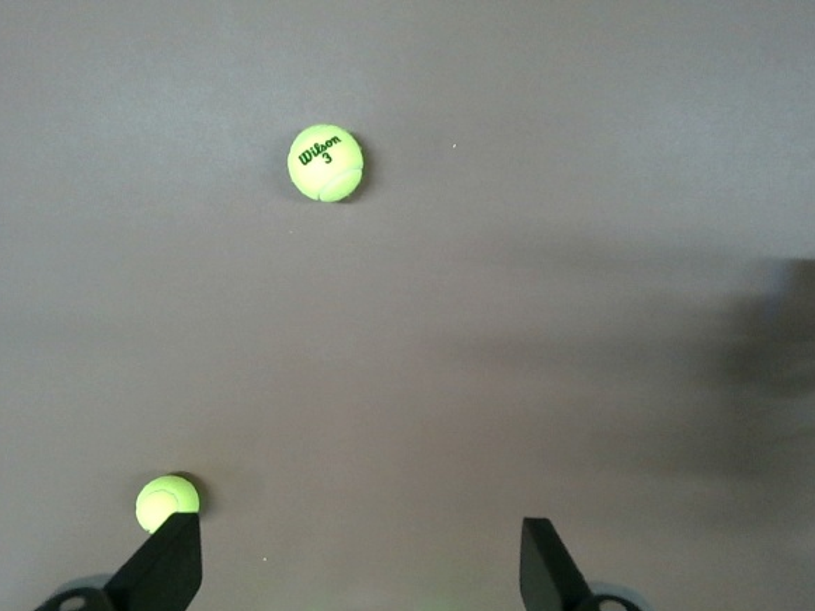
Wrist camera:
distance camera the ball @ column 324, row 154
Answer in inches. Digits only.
18.9
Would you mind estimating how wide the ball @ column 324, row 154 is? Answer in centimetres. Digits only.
6.7
